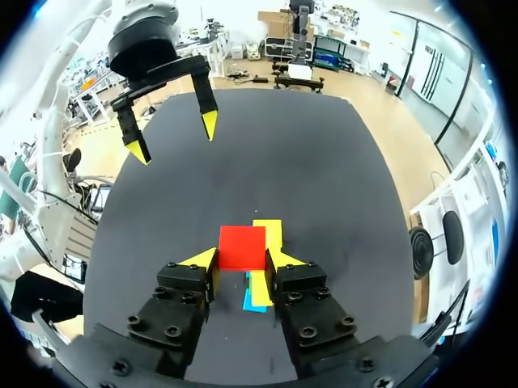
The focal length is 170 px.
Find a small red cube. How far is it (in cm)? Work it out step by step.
Position in the image: (242, 246)
Edge pixels: (218, 248), (265, 248)
Size in the image = 265 - 218 = 47 px
Real size ≈ 2.9 cm
Distance from the camera = focal length × real size / size in the image = 170 × 2.9 / 47 = 10.5 cm
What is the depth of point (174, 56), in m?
0.14
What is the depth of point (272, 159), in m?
0.34
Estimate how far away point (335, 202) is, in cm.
28.5
